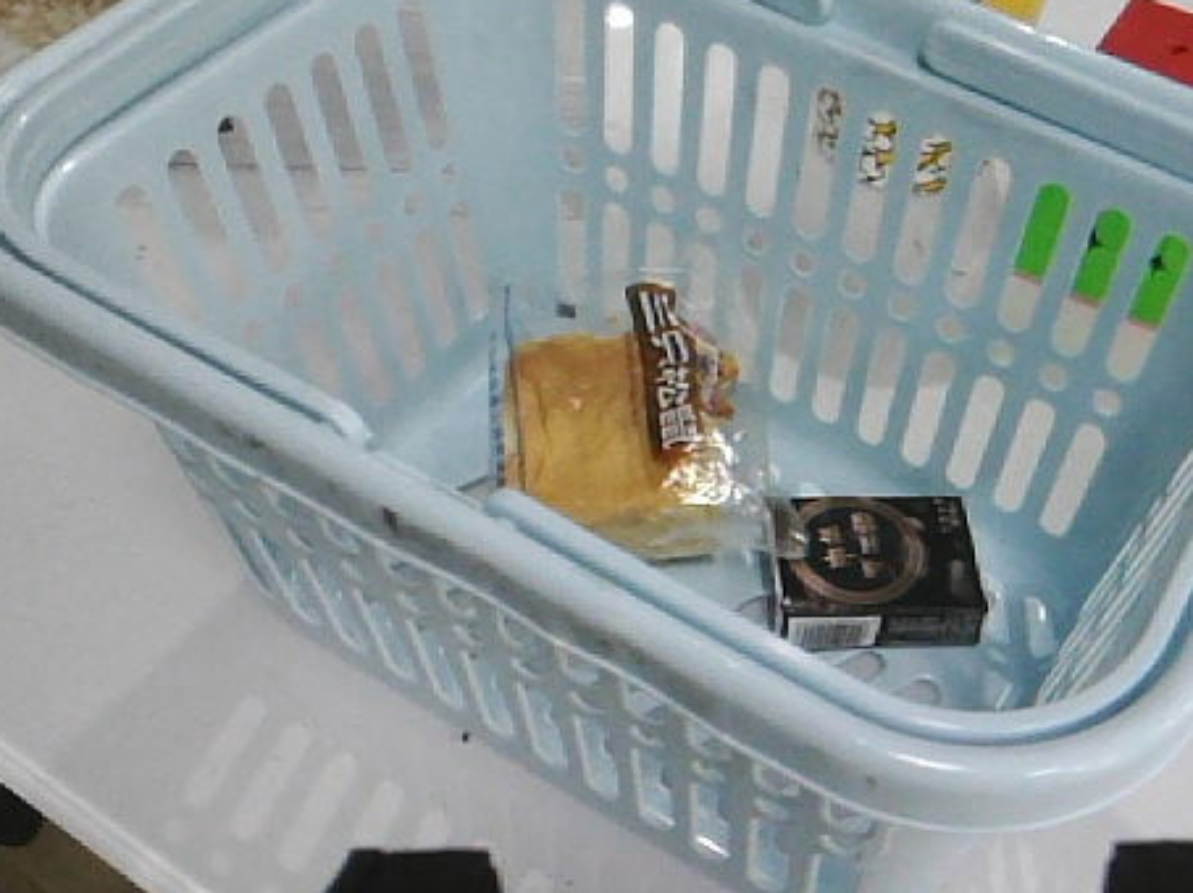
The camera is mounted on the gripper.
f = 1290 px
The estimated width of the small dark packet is 6.9 cm.
